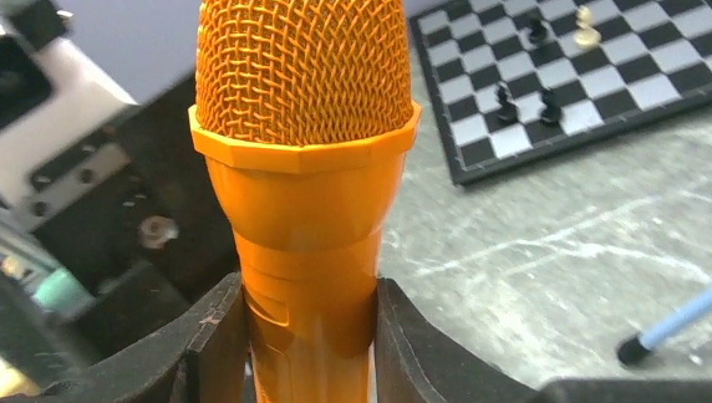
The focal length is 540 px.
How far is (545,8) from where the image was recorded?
67.7 cm

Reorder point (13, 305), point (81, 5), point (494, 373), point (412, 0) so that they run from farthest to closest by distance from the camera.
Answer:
point (412, 0), point (81, 5), point (13, 305), point (494, 373)

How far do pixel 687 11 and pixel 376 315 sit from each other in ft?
2.02

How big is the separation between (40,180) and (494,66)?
562 millimetres

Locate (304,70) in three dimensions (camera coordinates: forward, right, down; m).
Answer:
(0.092, -0.009, -0.022)

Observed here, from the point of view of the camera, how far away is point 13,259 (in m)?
0.66

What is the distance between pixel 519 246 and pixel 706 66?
0.25 metres

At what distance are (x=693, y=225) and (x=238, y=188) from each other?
490mm

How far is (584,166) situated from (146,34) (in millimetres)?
512

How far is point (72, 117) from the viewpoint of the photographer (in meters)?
0.19

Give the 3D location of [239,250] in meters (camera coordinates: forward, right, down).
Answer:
(0.118, -0.026, 0.011)

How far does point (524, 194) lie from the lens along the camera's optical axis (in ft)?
1.84

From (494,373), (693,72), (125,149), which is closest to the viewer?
(494,373)

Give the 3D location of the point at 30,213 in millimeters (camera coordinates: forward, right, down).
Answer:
(189, -118, 4)

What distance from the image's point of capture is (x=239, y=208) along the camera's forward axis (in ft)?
0.34

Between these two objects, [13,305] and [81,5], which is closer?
[13,305]

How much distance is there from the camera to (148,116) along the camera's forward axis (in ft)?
0.64

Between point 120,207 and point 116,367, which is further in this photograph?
point 120,207

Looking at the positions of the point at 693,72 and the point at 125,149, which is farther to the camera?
the point at 693,72

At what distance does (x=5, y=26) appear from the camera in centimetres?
15.7

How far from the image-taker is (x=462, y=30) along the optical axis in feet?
2.35

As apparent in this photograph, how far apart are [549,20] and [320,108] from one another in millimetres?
646

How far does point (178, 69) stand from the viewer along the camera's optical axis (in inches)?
26.62
